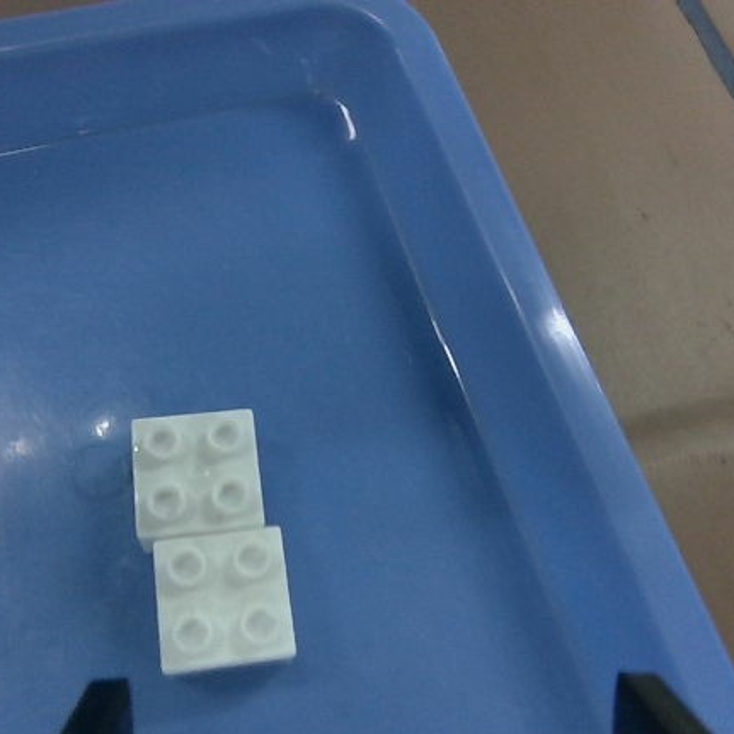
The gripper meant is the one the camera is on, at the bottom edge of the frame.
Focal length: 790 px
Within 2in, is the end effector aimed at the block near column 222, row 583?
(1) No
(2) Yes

(2)

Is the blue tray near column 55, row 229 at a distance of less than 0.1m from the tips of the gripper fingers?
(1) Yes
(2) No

(2)

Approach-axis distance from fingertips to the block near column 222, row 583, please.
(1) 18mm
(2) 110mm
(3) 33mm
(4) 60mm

(3)

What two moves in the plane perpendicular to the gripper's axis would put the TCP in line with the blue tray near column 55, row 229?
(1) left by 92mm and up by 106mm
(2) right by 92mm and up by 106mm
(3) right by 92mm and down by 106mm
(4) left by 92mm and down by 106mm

(1)

